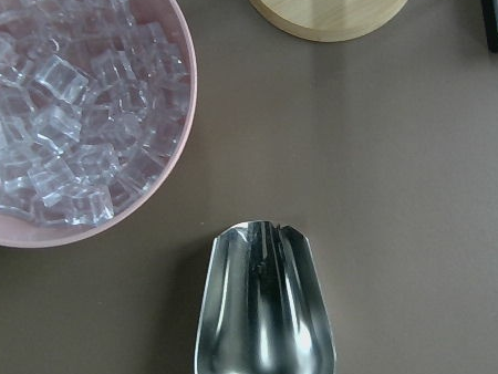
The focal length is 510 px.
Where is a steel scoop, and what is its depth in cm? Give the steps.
Location: (266, 354)
Endpoints: (198, 331), (330, 331)
Apparent span = 330 - 198 = 132 px
Real span: about 9.5 cm
Distance = focal length * real span / apparent span = 510 * 9.5 / 132 = 36.7 cm
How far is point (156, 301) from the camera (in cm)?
39.7
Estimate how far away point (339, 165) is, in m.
0.41
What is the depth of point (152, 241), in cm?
40.0
